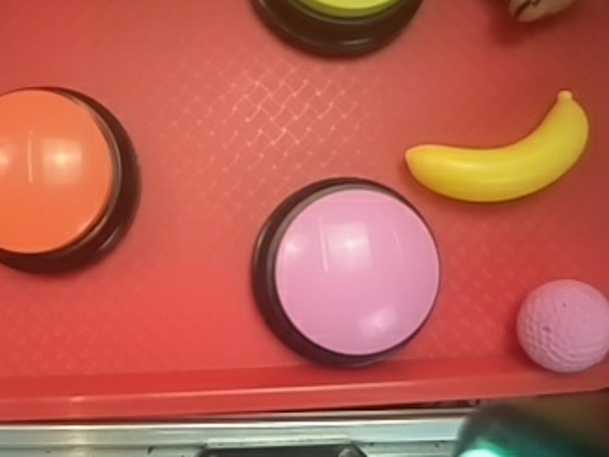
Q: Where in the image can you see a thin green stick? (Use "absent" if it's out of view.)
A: absent
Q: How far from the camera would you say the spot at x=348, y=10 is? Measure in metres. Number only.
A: 0.279
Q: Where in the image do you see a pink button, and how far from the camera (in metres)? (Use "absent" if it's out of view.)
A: x=347, y=271, 0.264 m
